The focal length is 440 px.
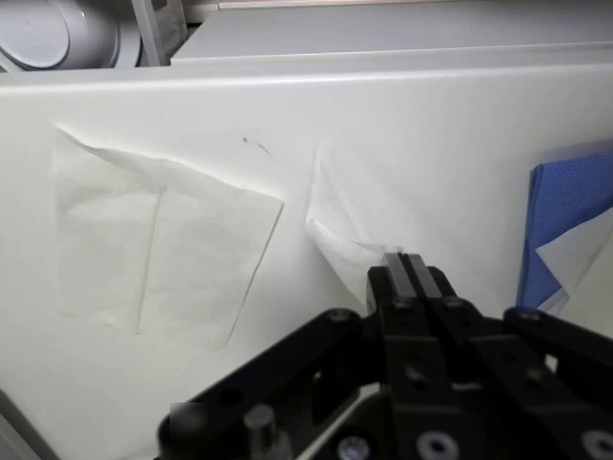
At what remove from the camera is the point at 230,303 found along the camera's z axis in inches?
15.10

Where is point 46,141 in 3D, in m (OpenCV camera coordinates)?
(-0.171, -0.058, 0.293)

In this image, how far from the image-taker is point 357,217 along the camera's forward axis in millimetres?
326

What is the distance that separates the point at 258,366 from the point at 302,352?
1.1cm

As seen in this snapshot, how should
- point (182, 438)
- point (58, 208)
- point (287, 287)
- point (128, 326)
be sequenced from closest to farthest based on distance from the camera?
point (182, 438) → point (58, 208) → point (287, 287) → point (128, 326)

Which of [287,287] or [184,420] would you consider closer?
[184,420]

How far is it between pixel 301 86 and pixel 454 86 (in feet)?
0.306

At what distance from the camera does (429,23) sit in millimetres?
363

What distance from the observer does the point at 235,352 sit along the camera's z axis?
0.428 meters

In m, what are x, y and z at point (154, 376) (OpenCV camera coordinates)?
(-0.157, 0.151, 0.455)

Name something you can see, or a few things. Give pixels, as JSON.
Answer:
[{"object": "folded sheet", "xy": [341, 250]}]

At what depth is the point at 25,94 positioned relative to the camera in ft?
0.896

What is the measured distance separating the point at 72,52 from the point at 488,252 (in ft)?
1.333

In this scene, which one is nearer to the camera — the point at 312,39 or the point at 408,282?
the point at 408,282

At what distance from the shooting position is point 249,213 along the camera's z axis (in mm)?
325

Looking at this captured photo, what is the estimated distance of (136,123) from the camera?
283mm

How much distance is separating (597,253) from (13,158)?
0.428 meters

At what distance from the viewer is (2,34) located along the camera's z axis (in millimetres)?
394
